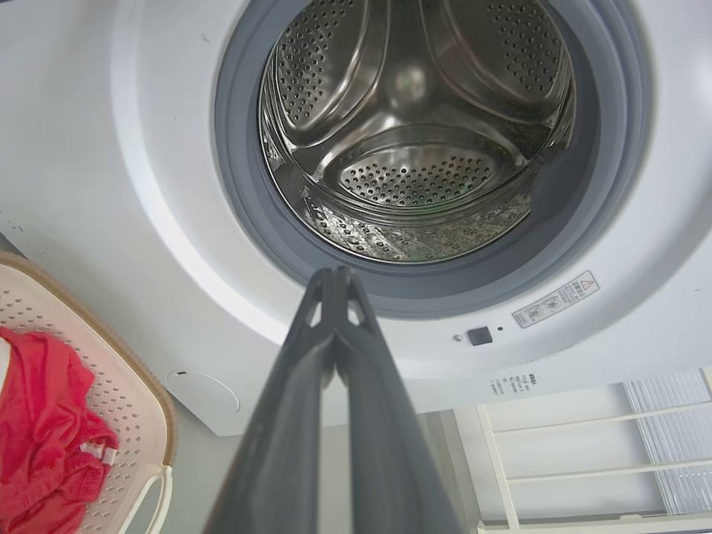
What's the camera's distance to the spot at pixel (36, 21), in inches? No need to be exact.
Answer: Approximately 10 in.
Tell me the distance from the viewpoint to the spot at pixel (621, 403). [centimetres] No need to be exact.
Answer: About 194 cm from the camera.
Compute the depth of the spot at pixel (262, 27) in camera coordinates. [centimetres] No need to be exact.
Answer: Estimated at 26 cm.
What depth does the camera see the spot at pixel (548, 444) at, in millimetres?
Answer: It's roughly 1984 mm from the lens.
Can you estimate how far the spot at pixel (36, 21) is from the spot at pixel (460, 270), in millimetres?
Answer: I get 439 mm.
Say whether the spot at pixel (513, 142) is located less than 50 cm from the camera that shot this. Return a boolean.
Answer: false
